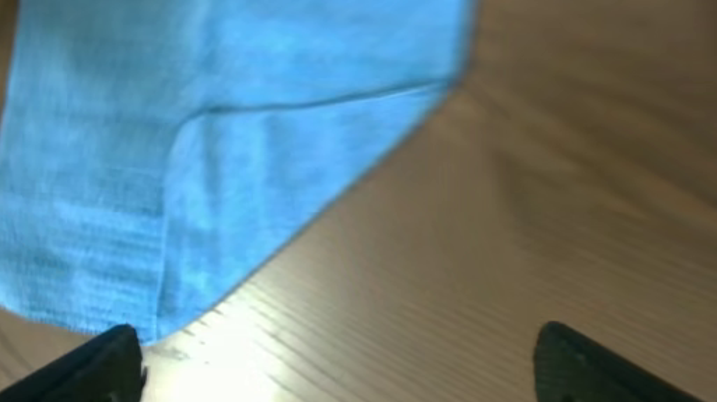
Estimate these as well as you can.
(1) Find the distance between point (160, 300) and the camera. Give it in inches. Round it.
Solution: 11
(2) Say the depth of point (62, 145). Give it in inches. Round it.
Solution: 11
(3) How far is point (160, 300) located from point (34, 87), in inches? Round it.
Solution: 7
